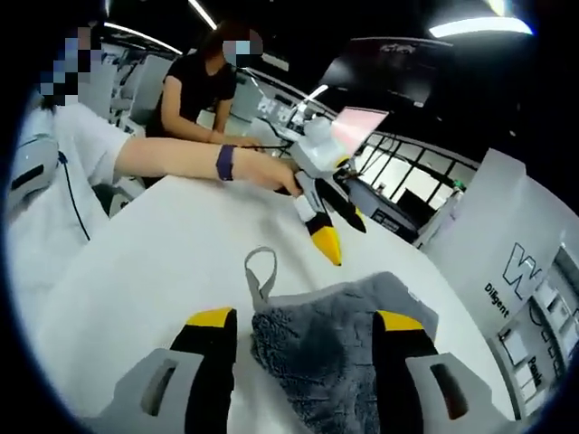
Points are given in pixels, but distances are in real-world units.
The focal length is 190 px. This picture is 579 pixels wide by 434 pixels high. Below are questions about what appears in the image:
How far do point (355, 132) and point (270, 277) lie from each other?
0.596 metres

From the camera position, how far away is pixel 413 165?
3694 mm

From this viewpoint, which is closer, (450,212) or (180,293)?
(180,293)

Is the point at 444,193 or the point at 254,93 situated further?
the point at 254,93

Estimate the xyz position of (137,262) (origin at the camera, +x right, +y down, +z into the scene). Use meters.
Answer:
(-0.144, 0.032, 0.121)

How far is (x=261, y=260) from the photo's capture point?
0.225m

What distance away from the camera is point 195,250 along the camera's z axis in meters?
0.178

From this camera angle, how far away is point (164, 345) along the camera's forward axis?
87mm

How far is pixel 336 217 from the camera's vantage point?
1.738 feet

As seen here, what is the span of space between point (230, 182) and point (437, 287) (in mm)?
770

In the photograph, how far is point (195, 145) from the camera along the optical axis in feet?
0.842

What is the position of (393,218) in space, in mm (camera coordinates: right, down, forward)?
(1185, -96, 2223)

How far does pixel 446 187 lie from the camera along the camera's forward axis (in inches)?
110.31

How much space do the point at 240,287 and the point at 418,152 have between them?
4823 millimetres

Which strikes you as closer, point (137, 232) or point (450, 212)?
point (137, 232)

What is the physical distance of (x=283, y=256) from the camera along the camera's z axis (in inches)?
10.09

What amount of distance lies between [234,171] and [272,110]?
19.018ft
